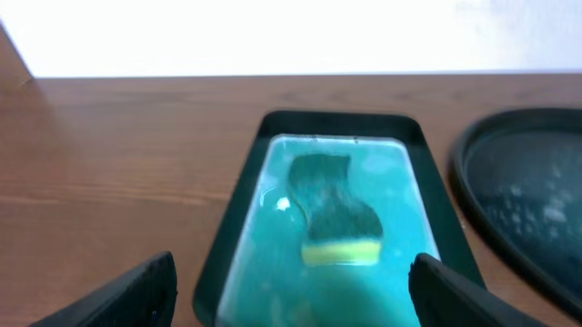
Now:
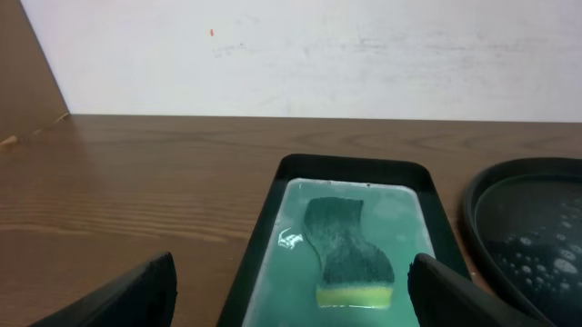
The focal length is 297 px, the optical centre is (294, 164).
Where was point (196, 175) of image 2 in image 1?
[174, 137]
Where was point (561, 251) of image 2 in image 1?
[551, 200]
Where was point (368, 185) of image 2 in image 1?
[356, 141]
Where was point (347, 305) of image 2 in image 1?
[335, 263]
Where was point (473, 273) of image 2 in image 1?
[463, 226]
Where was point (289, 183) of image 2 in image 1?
[272, 139]
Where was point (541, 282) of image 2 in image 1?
[531, 232]
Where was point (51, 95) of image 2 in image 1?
[7, 56]
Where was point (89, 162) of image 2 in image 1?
[57, 127]
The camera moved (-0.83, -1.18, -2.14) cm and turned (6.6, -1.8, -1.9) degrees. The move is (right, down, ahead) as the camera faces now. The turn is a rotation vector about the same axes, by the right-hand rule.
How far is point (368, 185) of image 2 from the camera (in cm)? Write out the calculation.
Same point in image 1: (356, 141)
Lens distortion: small
With the camera's turn undone = (356, 141) rotated by (-6.6, 1.8, 1.9) degrees = (366, 177)
Disparity in y = 177 - 185 = -8 px, too small to triangulate
Depth: about 39.5 cm
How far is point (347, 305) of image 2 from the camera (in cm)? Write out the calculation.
Same point in image 1: (335, 263)
Lens distortion: small
With the camera's turn undone = (335, 263) rotated by (-6.6, 1.8, 1.9) degrees = (343, 305)
Disparity in x = 343 - 347 = -4 px, too small to triangulate
Depth: about 25.1 cm
